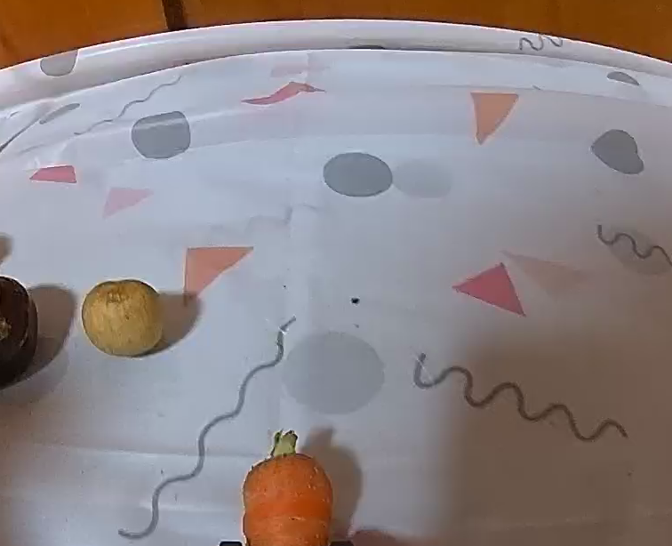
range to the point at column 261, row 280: 197mm
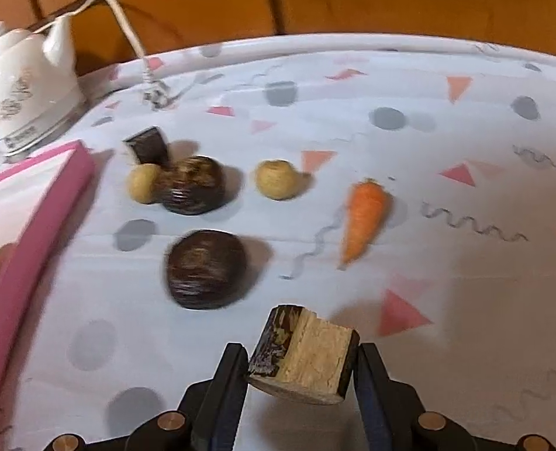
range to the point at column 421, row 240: 191mm
